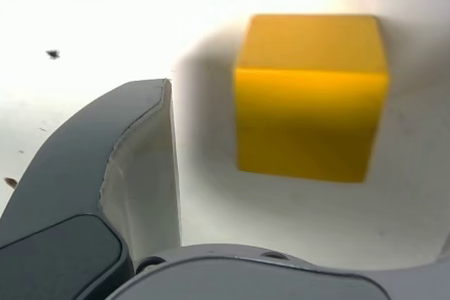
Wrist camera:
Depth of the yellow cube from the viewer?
~10.7 cm.
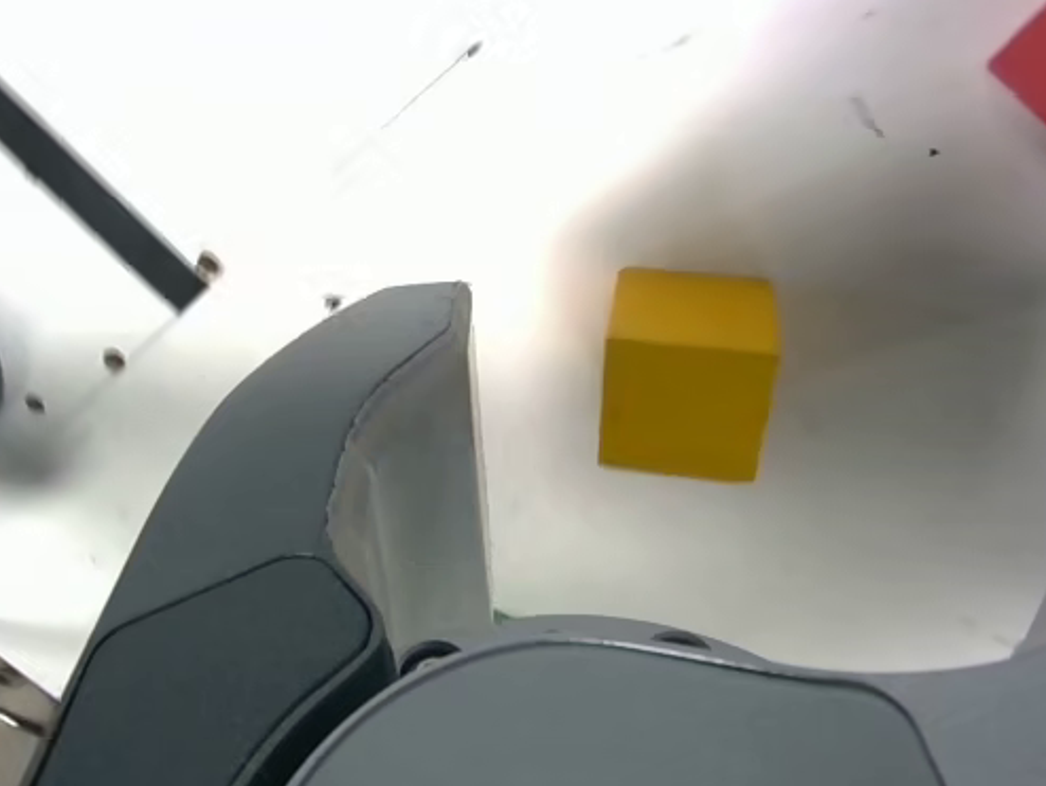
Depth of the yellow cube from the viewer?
~19.3 cm.
